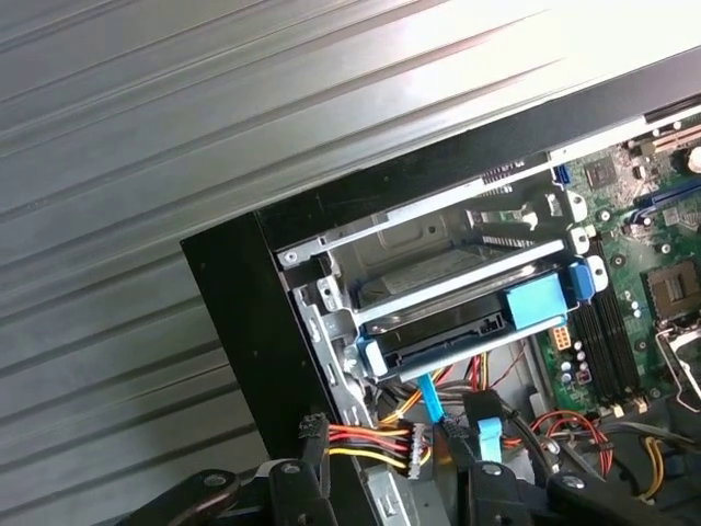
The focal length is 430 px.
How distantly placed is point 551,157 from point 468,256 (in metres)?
0.108

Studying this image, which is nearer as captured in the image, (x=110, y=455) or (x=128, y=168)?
(x=128, y=168)

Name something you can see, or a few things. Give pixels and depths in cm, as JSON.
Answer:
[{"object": "disk", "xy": [455, 330], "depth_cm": 21.0}]

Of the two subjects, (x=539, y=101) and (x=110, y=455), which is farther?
(x=110, y=455)

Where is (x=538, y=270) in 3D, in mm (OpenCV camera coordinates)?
(92, 1, 212)

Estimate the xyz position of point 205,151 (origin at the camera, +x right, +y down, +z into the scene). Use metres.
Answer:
(-0.117, -0.094, 0.347)

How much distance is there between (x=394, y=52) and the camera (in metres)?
0.342

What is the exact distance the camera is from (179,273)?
35.9 centimetres

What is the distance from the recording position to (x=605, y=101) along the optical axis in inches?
7.11

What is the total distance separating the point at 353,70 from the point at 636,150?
9.15 inches

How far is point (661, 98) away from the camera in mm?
181

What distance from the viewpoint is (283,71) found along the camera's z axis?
1.122 feet

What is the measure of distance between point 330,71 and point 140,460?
36.7 centimetres

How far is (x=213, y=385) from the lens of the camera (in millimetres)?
370

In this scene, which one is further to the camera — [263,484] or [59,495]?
[59,495]

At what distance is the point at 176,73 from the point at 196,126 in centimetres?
4.3

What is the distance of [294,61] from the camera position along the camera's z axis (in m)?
0.341

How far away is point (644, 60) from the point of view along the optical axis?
34.7 centimetres
